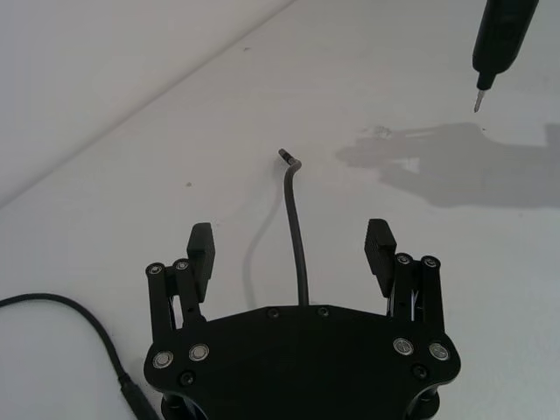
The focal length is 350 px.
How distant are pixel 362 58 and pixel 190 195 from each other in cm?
26.5

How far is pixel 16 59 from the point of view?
33.1cm

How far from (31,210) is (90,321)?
17.7 centimetres

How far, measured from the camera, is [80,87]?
38.5 cm

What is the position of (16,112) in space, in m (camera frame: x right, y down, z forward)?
(-0.269, -0.103, 0.347)

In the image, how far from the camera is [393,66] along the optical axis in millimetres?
384

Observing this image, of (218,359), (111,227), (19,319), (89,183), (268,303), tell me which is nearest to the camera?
(218,359)

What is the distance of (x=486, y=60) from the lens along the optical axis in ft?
0.668

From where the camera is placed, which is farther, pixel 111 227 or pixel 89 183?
pixel 89 183

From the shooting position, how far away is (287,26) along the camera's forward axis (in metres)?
0.523

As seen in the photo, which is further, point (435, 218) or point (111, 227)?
point (111, 227)

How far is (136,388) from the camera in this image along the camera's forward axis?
0.657ft

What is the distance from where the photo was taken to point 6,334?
9.81 inches

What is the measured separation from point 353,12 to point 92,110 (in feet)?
1.271

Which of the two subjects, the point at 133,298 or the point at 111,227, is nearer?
the point at 133,298

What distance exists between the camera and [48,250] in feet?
0.986

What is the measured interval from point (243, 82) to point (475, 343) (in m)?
0.373

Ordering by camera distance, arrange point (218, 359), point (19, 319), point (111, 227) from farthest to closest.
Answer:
point (111, 227) > point (19, 319) > point (218, 359)

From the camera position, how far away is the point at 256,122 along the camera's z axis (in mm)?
365

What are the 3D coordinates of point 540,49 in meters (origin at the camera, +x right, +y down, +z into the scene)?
(0.264, -0.167, 0.347)

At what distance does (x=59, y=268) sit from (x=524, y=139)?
391 millimetres

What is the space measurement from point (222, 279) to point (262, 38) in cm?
40.7

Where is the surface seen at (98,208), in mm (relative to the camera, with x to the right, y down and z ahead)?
(-172, -5, 325)
